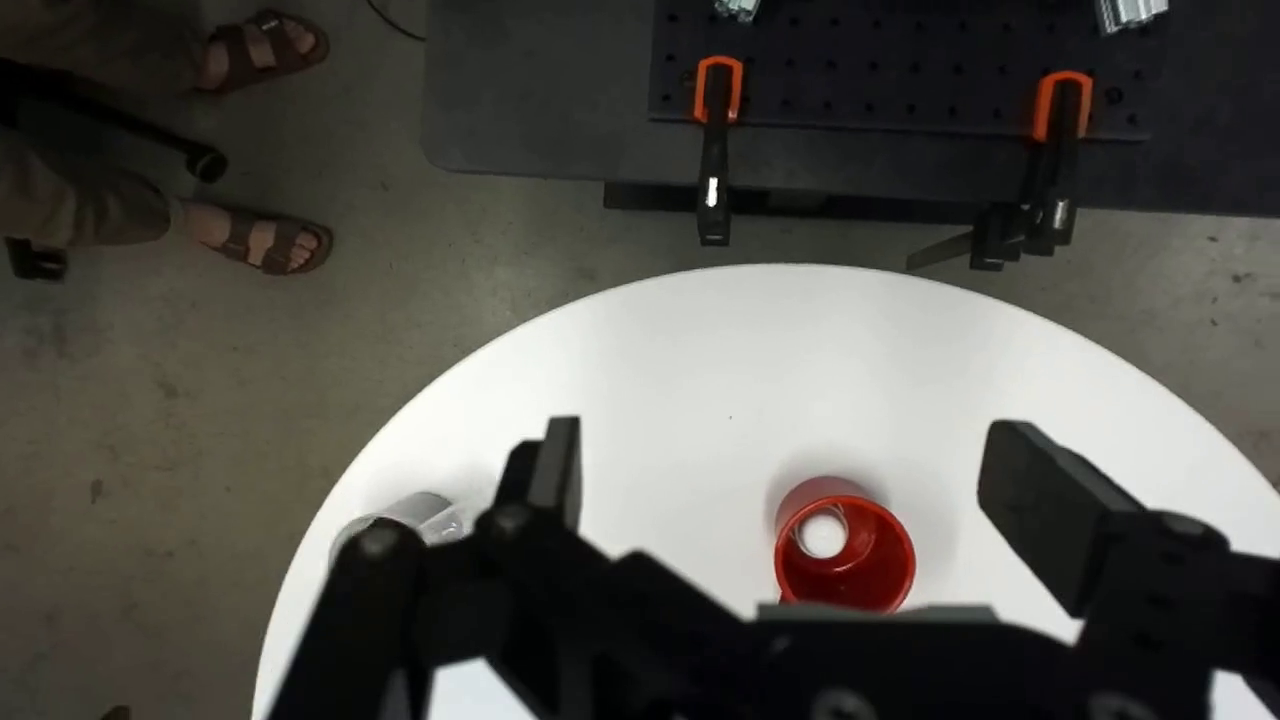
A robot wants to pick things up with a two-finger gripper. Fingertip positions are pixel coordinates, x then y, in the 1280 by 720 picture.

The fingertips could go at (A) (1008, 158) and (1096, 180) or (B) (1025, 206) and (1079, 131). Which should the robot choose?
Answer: A

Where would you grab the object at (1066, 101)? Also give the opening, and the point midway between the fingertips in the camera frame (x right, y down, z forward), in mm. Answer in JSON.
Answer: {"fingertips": [[1020, 166], [1083, 168]], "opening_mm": 37, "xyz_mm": [257, -122, 459]}

